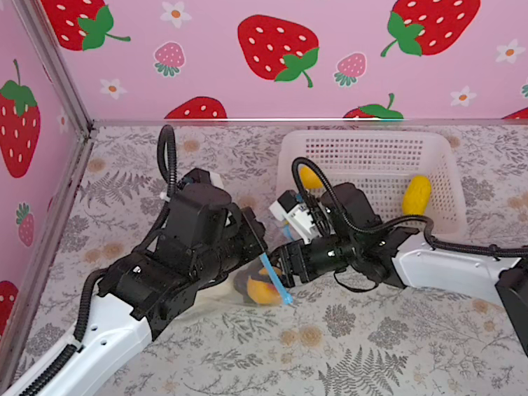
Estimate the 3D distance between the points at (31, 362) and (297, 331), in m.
0.460
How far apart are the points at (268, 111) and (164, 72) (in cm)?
26.2
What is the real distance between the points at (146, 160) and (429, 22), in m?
0.694
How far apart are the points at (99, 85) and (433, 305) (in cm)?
87.7
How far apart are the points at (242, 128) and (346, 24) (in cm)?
35.2
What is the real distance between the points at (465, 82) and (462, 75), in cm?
2.4
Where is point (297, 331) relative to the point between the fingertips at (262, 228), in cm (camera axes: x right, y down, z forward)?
5.4, 19.9, 13.5
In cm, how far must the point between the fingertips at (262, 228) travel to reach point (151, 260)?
24.8
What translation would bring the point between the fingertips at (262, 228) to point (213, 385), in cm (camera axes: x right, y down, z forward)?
-8.7, 27.2, 7.4
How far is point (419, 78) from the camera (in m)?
1.179
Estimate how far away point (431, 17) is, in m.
1.066
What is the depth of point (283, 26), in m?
1.090
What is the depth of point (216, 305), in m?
0.931
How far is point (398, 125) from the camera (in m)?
1.250
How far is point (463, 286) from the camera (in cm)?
60.8
